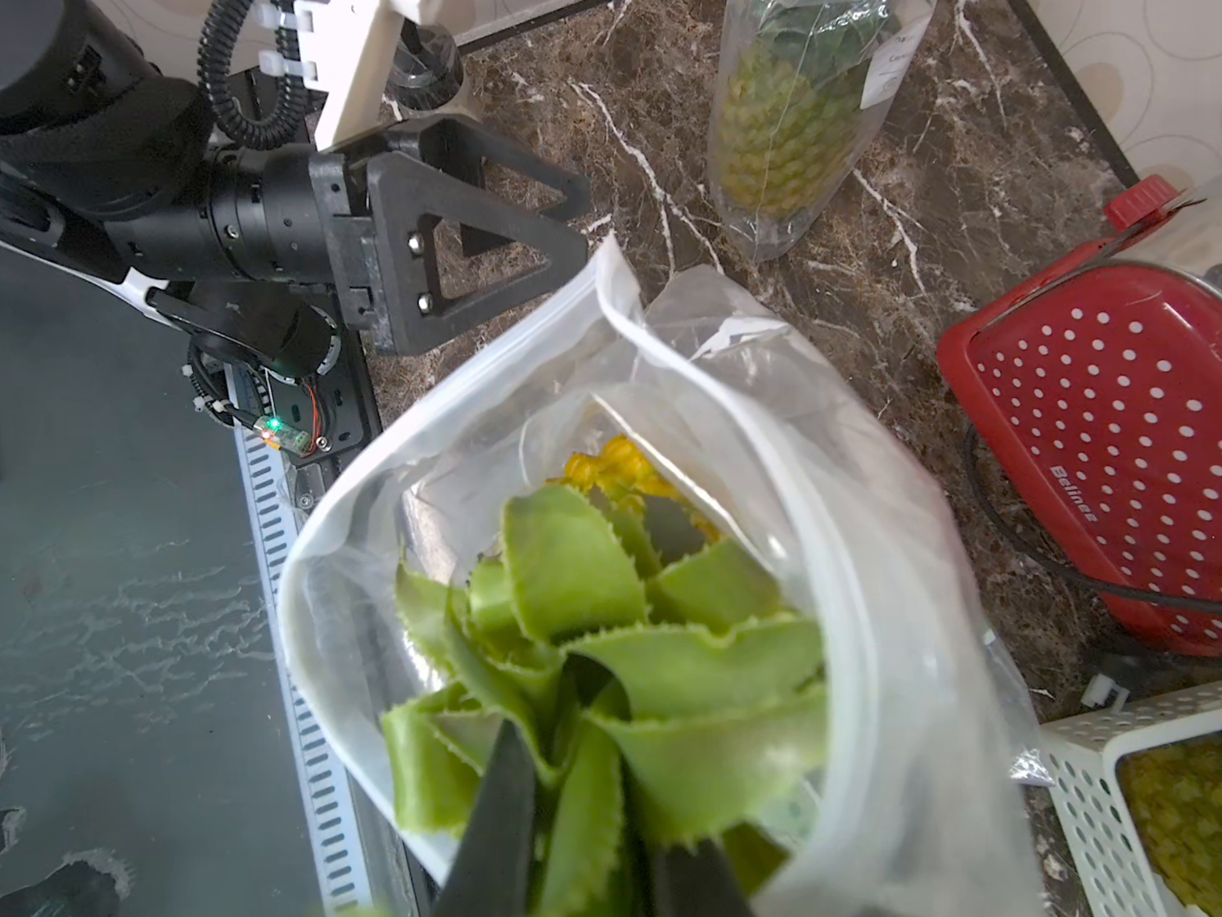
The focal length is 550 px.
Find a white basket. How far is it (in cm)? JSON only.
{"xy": [1189, 716], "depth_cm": 33.9}
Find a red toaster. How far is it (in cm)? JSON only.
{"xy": [1161, 382], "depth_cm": 30.9}
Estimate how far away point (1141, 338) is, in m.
0.309
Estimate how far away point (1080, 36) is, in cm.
53.3
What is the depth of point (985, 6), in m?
0.548
